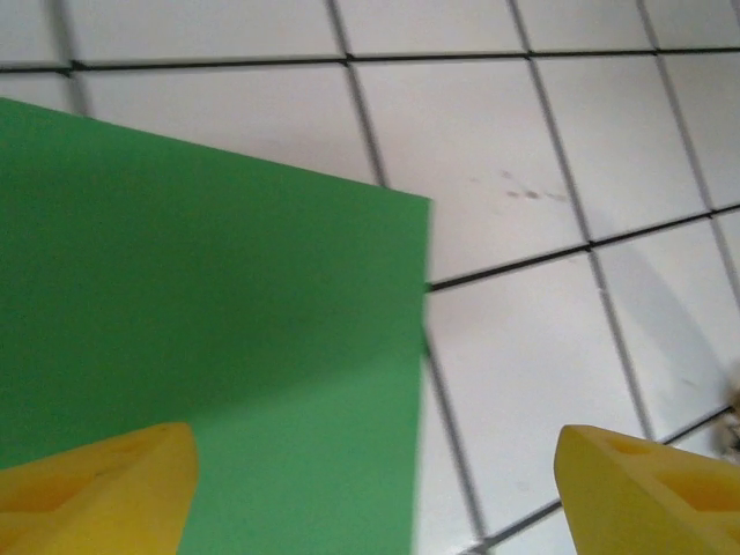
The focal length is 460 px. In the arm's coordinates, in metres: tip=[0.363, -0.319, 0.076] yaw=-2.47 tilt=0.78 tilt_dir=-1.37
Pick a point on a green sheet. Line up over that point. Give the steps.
Green sheet: at (235, 295)
Going straight down, the gripper lands at: (290, 420)
Gap right in the picture ≈ -0.021 m
Gap up in the picture ≈ 0.041 m
Picture right, in the arm's axes = (cos(yaw), sin(yaw)) = (cos(-2.47), sin(-2.47)) = (-0.783, -0.622)
Picture up, in the arm's axes = (-sin(yaw), cos(yaw)) = (0.622, -0.783)
Move = gap right * picture right + gap up * picture up = -0.021 * (-0.783, -0.622) + 0.041 * (0.622, -0.783) = (0.042, -0.019) m
Goal = tip + move = (0.363, -0.319) + (0.042, -0.019) = (0.405, -0.338) m
Distance to move = sqrt(0.042^2 + (-0.019)^2) = 0.046 m
Lined up to begin with (within 0.02 m)? 0.046 >= 0.02, so no
